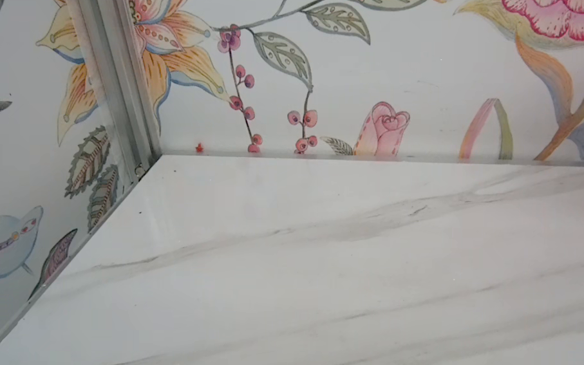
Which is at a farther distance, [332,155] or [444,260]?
[332,155]

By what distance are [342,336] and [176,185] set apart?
234mm

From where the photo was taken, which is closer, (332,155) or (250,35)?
(250,35)

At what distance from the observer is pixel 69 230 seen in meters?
0.417

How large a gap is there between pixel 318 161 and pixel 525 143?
0.210 m

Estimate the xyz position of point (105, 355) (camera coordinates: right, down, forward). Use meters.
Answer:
(-0.114, 0.099, 0.248)

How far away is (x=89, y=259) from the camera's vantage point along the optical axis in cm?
32.9

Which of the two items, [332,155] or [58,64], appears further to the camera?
[332,155]

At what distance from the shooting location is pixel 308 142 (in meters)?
0.498

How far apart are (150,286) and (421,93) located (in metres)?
0.315

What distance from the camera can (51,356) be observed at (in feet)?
0.814

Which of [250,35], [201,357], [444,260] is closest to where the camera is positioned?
[201,357]

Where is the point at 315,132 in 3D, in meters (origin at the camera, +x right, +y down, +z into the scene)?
(0.024, -0.047, 0.492)

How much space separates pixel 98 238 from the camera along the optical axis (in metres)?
0.351

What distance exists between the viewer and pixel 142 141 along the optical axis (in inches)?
19.83

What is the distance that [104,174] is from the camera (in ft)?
1.555

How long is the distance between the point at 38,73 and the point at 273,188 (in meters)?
0.226

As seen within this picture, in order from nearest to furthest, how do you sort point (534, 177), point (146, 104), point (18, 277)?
point (18, 277) < point (534, 177) < point (146, 104)

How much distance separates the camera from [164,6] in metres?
0.459

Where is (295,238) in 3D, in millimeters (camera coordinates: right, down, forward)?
(2, 43, 337)

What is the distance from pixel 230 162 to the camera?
0.454 m

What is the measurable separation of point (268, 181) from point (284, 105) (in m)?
0.103

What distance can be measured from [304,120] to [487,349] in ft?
1.004
